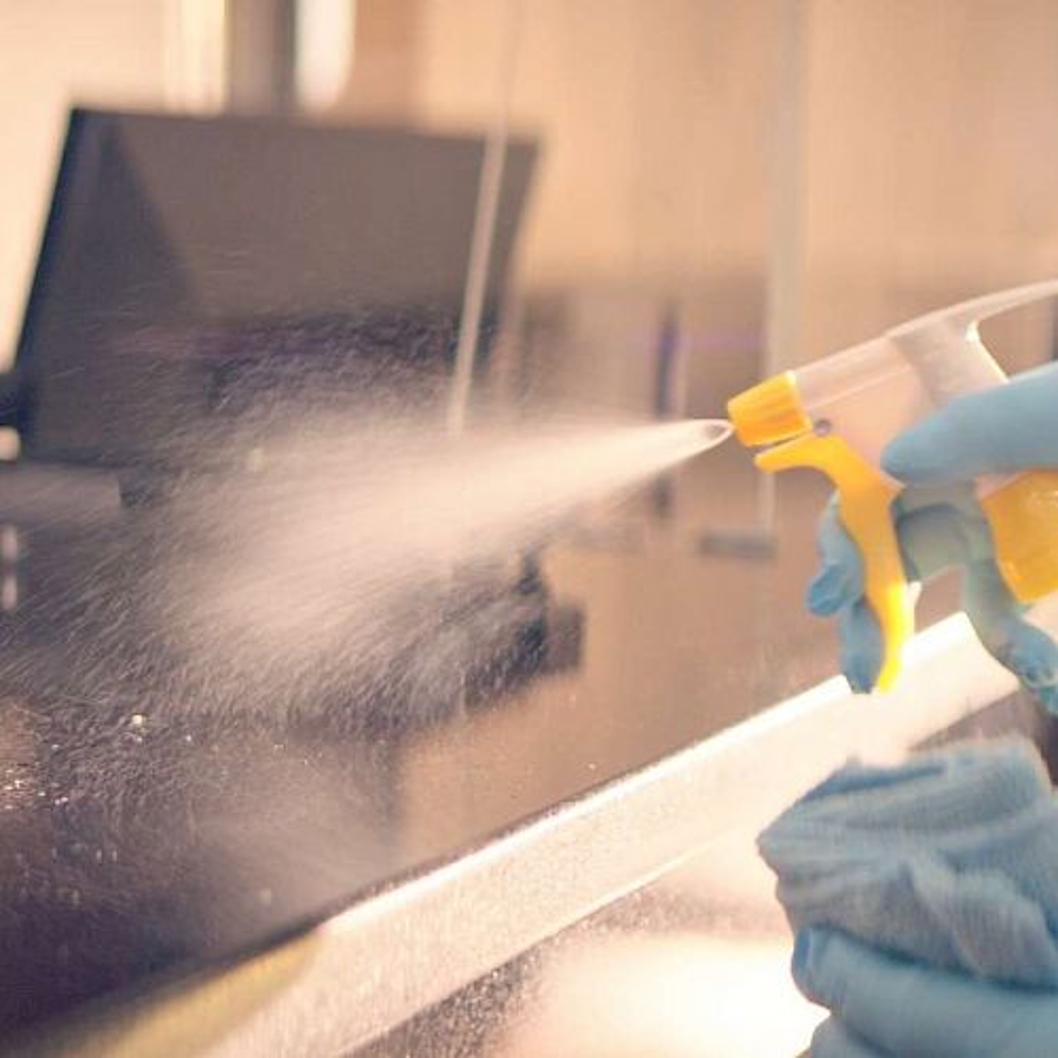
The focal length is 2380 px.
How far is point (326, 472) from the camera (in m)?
0.796
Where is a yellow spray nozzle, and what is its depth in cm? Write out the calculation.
Location: (855, 498)
Edges: (767, 379), (910, 633)
Apparent span = √((910 − 767)² + (633 − 379)²) = 291 px
Real span ≈ 7.5 cm
Depth = focal length × real span ÷ apparent span = 2380 × 7.5 ÷ 291 = 61.3 cm
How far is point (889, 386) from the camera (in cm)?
61.5
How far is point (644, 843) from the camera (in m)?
0.659
